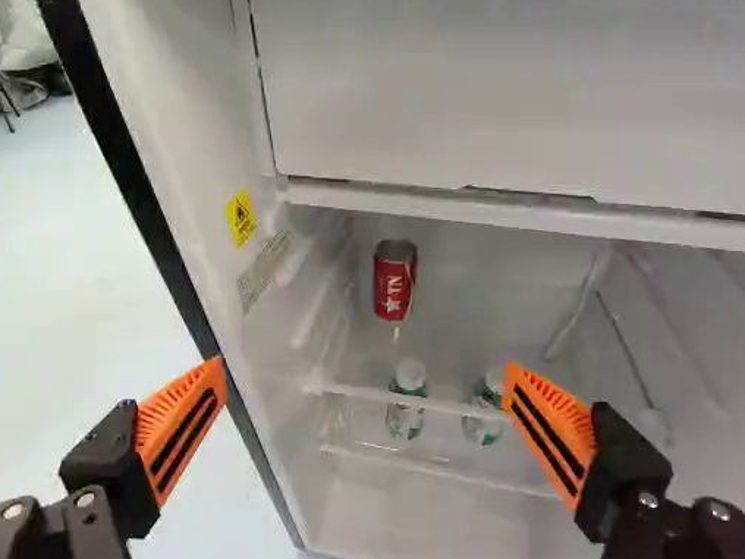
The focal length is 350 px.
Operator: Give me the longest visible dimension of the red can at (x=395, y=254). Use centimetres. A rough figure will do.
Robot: 11 cm
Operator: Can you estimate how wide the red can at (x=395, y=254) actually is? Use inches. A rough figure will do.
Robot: 2 in
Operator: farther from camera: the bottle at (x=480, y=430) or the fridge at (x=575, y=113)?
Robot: The bottle
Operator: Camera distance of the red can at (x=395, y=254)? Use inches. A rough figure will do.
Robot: 17 in
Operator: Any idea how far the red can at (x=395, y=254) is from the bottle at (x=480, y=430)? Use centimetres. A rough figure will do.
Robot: 29 cm
